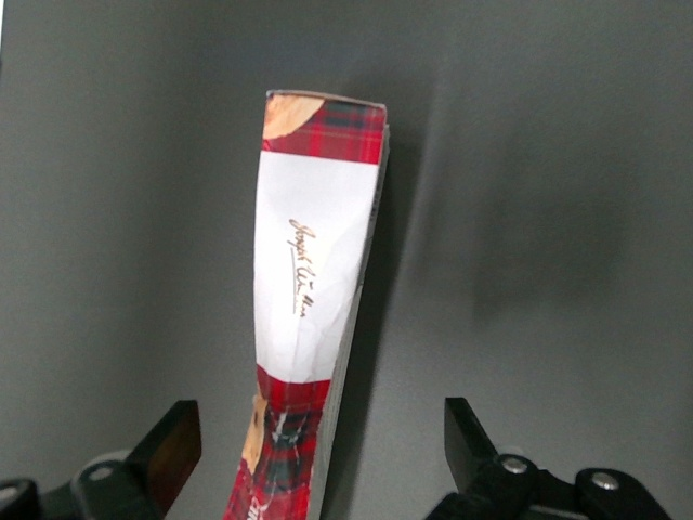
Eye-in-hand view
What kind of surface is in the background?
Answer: A plain, smooth grey surface.
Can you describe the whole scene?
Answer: A long, narrow box with red plaid ends and a white middle with gold script writing is seen against a plain grey surface. Two black gripper fingers reach in from the bottom left and bottom right, and the box casts a dark shadow to its right.
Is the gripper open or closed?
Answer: The gripper is open, with its two black fingers set wide apart.
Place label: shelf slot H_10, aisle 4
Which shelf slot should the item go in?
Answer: The item should go in shelf slot H_10.
Which has the larger depth value, the box located at (309, 325) or the spot at (80, 257)?
Answer: The spot at (80, 257).
